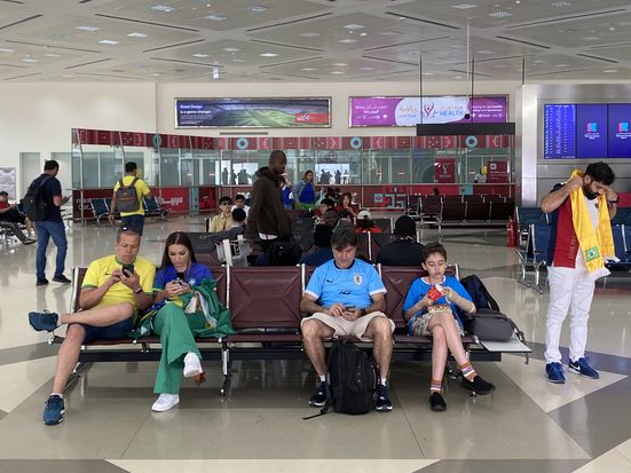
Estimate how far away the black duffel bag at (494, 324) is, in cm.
489.5
